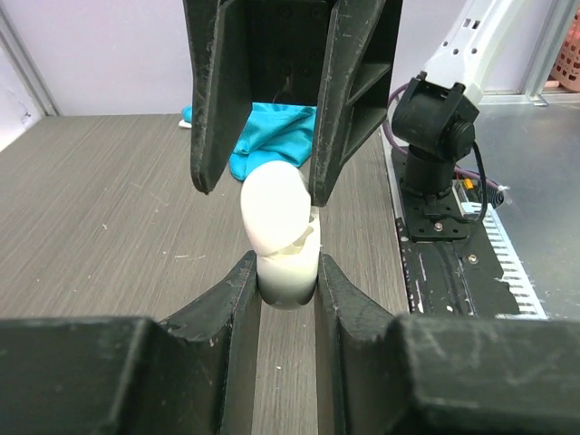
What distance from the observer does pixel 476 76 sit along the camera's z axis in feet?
1.214

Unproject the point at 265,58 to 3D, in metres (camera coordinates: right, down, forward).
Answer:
(-0.012, -0.078, 0.173)

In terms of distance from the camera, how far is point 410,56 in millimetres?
669

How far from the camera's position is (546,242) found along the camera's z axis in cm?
41.5

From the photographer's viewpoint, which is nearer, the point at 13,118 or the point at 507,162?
the point at 507,162

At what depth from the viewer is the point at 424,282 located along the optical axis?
0.388 meters

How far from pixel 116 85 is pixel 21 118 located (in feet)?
0.682

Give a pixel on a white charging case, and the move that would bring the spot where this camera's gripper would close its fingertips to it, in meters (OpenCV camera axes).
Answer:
[283,217], offset (0.000, -0.017, -0.036)

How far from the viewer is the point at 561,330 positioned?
0.034 metres

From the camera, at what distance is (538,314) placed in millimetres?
349

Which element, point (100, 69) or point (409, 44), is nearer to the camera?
point (409, 44)

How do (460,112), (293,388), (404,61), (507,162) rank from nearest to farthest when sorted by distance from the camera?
(293,388), (460,112), (507,162), (404,61)

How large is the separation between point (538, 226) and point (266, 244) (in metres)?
0.451

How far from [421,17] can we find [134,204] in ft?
1.894

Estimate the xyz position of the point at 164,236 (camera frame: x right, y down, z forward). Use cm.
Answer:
(-16.5, 2.4, 46.7)

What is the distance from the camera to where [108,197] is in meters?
0.538

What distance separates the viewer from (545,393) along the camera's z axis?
3.0 centimetres

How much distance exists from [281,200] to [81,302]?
0.382 meters
